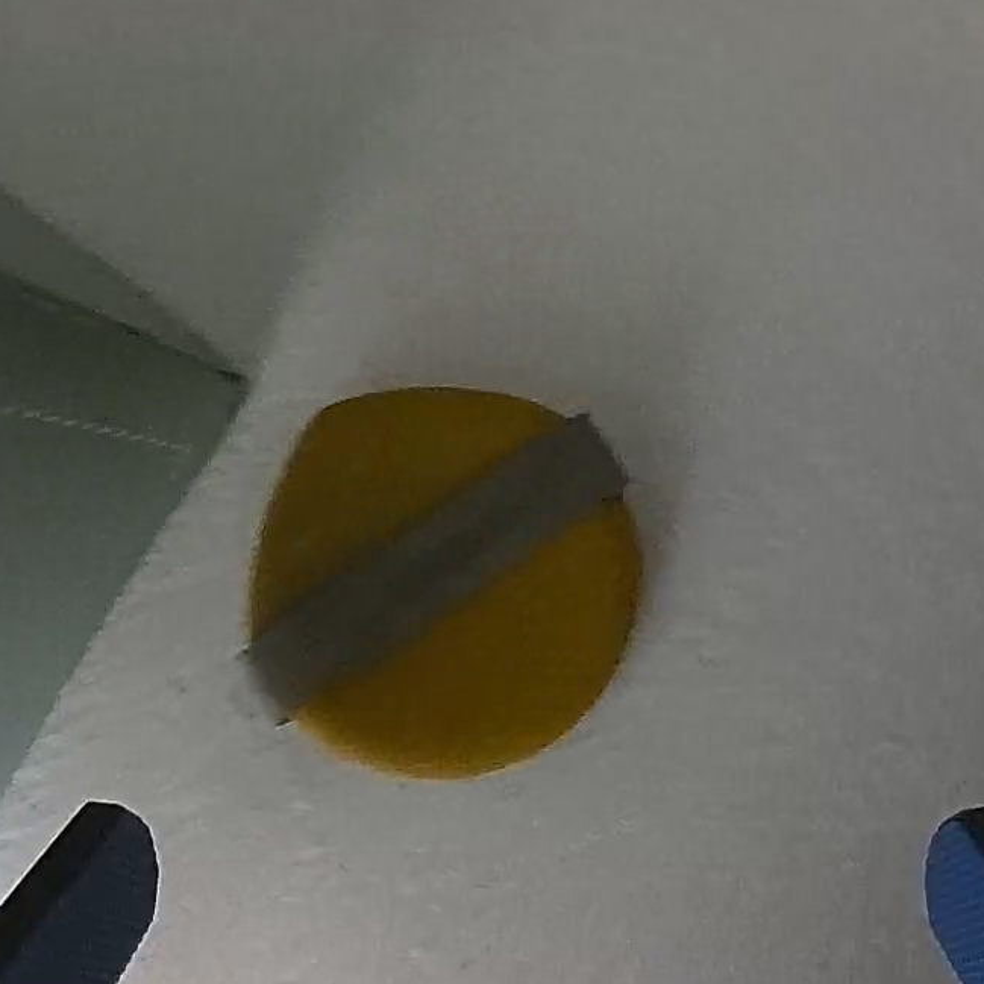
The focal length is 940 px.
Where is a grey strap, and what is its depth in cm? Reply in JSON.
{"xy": [446, 576], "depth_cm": 12.6}
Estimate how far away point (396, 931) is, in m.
0.131
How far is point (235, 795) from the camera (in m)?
0.133
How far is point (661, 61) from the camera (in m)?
0.129
